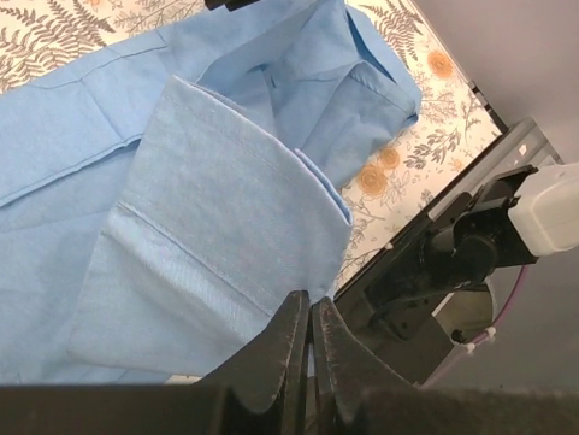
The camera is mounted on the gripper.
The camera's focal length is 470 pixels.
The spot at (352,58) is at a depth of 52.9cm.
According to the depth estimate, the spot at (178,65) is 45.0cm from the camera.
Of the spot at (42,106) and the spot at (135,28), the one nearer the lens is the spot at (42,106).
